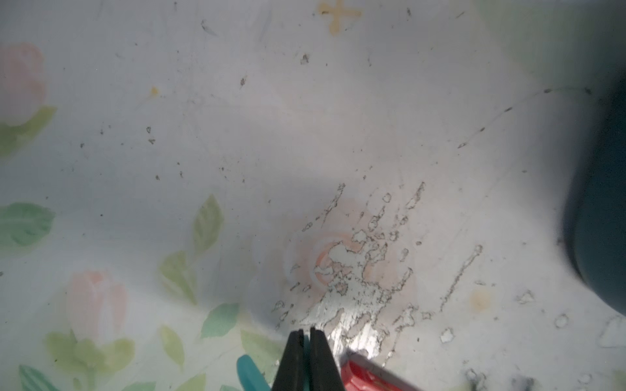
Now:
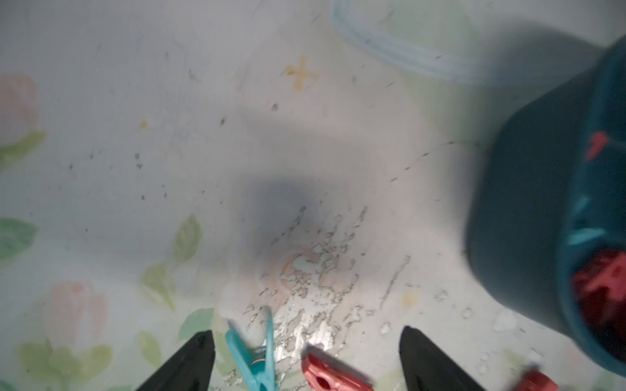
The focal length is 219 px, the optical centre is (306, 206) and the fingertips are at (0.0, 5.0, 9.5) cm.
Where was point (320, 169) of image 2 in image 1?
[363, 136]
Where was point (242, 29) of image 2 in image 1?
out of view
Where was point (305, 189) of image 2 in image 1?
[344, 162]
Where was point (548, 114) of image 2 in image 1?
out of view
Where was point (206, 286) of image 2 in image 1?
[230, 278]
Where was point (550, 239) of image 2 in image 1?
out of view
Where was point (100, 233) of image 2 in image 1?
[115, 219]
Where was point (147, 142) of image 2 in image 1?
[159, 112]
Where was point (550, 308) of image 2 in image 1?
out of view
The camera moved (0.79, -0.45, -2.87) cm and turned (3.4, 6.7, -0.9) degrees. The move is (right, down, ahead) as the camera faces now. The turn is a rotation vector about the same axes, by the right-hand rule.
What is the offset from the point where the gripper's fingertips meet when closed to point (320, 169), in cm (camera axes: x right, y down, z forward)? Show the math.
In image 1: (363, 136)
Lens distortion: small
Without the rotation = (363, 136) rotated by (-3.4, -6.7, 0.9) degrees = (337, 152)
Disparity in x = 337 - 320 = 17 px
Pixels from centre = 337 - 306 = 31 px
Depth = (focal length * move right - pixels from centre * move ahead) / disparity = (219 * 0.79 - 31 * (-2.87)) / 17 = (173.01 - (-88.97)) / 17 = 261.98 / 17 = 15.4 cm
Right of the camera = (x - centre x) * depth / focal length = (320 - 306) * 15.4 / 219 = 1.0 cm
Down from the camera = (y - centre y) * depth / focal length = (169 - 206) * 15.4 / 219 = -2.6 cm
Offset = (right, down, depth) - fingertips = (1.0, -2.6, 15.4) - (0.0, 5.0, 9.5) = (1.0, -7.6, 5.9) cm
Between the fingers? no
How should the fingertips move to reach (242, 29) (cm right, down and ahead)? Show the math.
In image 1: out of view, so can't triangulate
Estimated depth ~ 15.7 cm
Right of the camera ~ -4.6 cm
Down from the camera ~ -11.9 cm
Offset = (right, down, depth) - fingertips = (-4.6, -11.9, 15.7) - (0.0, 5.0, 9.5) = (-4.6, -16.9, 6.2) cm
Between the fingers? no
